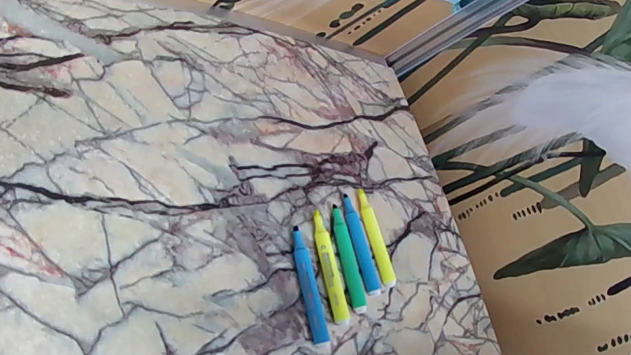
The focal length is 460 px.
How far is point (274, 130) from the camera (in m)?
0.49
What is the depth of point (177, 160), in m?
0.38
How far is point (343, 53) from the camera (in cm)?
68.0
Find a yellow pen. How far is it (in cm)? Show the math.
Pixel: (332, 279)
Opposite edges: (315, 211), (343, 323)
Size in the image = √((343 − 315)² + (323 − 211)²) = 115 px
Actual size ≈ 12.1 cm
Distance from the camera = focal length × actual size / size in the image = 460 × 12.1 / 115 = 48.4 cm
